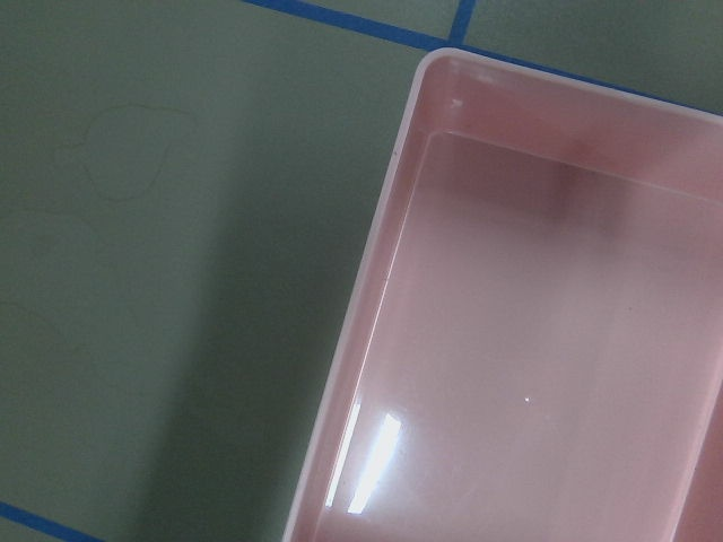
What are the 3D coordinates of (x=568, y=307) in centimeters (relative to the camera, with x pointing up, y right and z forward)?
(-2.5, 13.2, 33.6)

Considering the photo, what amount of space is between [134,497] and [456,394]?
23.5cm

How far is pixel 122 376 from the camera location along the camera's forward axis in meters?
0.365

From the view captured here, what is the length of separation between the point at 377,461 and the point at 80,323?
228 millimetres

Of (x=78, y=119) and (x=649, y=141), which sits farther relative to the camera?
(x=78, y=119)

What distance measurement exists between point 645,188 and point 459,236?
12.1cm

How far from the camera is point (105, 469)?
0.366 metres

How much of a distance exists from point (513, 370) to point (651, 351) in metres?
0.087

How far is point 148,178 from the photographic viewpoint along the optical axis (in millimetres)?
363

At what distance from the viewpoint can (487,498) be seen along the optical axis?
1.116 ft

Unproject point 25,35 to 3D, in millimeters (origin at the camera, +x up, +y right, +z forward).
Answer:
(168, -242, 372)

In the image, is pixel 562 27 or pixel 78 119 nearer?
pixel 562 27

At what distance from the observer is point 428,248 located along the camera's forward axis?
1.129 ft

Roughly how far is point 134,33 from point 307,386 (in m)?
0.273

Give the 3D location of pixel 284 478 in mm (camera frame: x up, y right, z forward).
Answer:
(-142, -53, 354)

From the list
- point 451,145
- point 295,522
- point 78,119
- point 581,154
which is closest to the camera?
point 295,522

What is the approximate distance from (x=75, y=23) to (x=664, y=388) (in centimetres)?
46.9

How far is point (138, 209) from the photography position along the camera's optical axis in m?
0.364

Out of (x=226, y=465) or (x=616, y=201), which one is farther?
(x=226, y=465)

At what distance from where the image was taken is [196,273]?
360mm

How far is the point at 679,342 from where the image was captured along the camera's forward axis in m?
0.329

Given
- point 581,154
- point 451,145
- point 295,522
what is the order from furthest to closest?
point 451,145 → point 581,154 → point 295,522

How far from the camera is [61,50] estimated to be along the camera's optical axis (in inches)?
14.53
